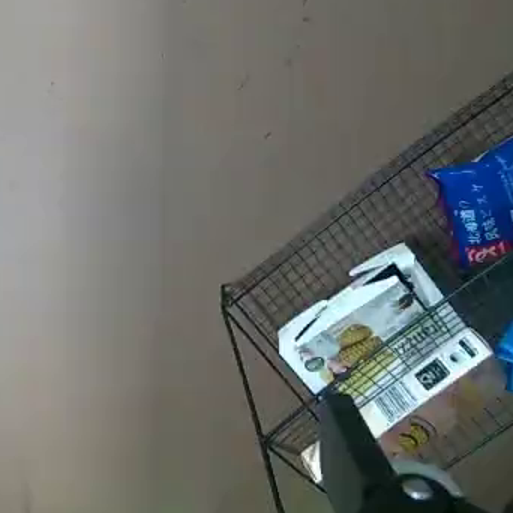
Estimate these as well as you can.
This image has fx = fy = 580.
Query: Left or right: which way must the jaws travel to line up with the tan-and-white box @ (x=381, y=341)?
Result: For the tan-and-white box @ (x=381, y=341), it's right.
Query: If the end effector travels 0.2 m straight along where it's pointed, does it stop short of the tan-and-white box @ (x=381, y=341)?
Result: yes
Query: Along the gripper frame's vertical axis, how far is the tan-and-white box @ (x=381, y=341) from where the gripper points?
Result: The gripper should go 0.128 m down.
